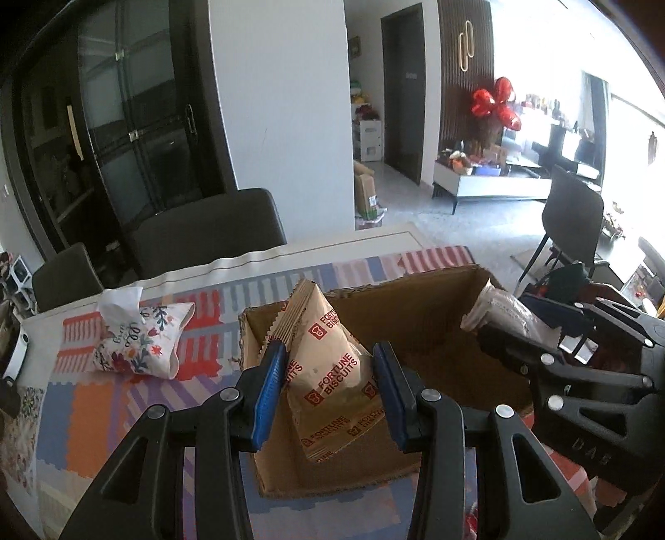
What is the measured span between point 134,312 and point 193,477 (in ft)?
0.80

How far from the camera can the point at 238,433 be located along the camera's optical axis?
0.06 metres

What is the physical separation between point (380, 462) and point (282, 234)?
0.49 m

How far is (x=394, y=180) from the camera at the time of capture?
2687 mm

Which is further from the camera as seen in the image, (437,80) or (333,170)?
(437,80)

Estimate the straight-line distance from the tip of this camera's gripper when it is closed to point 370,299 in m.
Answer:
0.10

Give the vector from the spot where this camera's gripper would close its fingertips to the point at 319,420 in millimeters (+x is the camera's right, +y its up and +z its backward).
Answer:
(-4, -25, 30)

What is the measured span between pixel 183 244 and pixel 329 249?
0.34 metres

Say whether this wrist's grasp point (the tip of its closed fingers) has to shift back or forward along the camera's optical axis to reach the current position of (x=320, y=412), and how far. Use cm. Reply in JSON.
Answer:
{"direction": "back", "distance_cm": 3.1}

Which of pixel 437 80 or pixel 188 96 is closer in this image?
pixel 188 96

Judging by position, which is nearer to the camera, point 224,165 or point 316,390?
point 316,390

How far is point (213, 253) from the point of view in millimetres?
544

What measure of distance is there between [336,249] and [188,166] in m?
1.08

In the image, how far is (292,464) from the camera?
0.21 m

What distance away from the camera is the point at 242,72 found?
775 mm

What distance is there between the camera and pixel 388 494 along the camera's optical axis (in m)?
0.20

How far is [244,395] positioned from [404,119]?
322.0 cm

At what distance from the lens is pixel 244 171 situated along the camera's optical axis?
1.10 meters

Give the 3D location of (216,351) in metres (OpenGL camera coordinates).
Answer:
(-0.170, -0.104, -0.351)

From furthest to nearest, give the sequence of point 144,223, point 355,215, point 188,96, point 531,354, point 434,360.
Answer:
1. point 355,215
2. point 188,96
3. point 144,223
4. point 434,360
5. point 531,354

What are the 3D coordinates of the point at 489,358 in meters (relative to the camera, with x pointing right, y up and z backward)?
(0.173, -0.082, -0.228)

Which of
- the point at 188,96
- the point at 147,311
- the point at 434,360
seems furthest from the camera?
the point at 188,96

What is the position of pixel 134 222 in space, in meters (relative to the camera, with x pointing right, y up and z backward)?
(-1.167, 0.357, -1.173)

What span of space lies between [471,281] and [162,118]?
140.9 cm

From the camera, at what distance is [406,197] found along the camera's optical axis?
2.33 metres

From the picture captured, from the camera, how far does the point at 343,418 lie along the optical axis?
10.1cm

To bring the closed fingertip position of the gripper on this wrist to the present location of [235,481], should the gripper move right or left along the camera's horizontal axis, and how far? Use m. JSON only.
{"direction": "left", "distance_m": 0.022}
